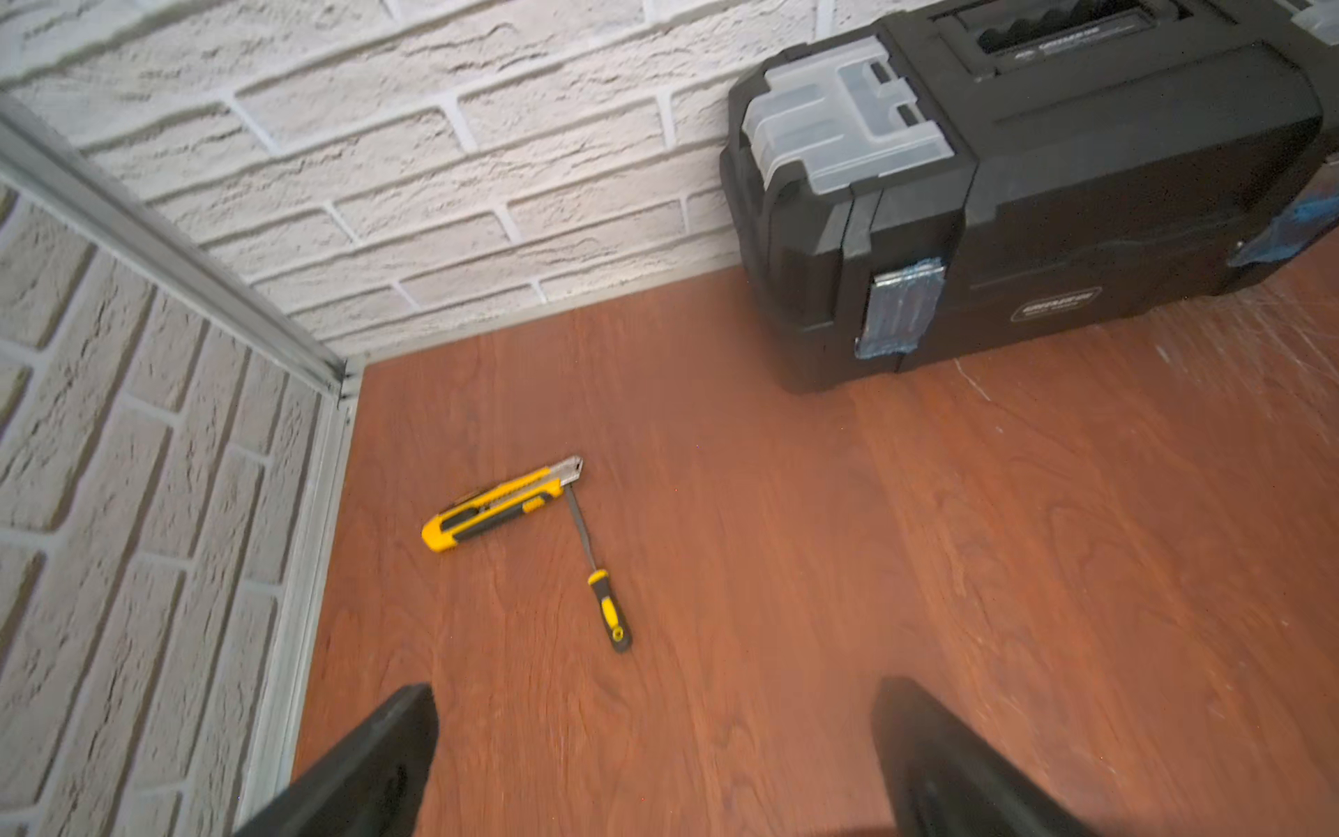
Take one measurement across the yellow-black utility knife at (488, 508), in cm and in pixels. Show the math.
Real size ≈ 15.8 cm
Edges: (422, 538), (581, 466)
Size in the image = √((581 - 422)² + (538 - 466)²) = 175 px
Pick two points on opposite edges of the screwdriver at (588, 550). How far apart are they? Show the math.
Real size ≈ 14.1 cm
Edges: (566, 491), (625, 651)
Size in the image = √((625 - 566)² + (651 - 491)²) = 171 px
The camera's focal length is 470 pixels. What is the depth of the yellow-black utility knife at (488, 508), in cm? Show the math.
Distance from the camera = focal length · real size / size in the image = 470 · 15.8 / 175 = 42.4 cm
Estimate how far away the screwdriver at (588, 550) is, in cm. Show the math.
Distance from the camera = focal length · real size / size in the image = 470 · 14.1 / 171 = 38.8 cm
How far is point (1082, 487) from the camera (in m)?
0.355
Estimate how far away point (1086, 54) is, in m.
0.291
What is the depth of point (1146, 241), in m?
0.311
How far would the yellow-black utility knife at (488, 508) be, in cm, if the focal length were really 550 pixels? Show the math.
Distance from the camera = focal length · real size / size in the image = 550 · 15.8 / 175 = 49.7 cm
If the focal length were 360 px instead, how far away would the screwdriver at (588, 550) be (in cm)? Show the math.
Distance from the camera = focal length · real size / size in the image = 360 · 14.1 / 171 = 29.7 cm
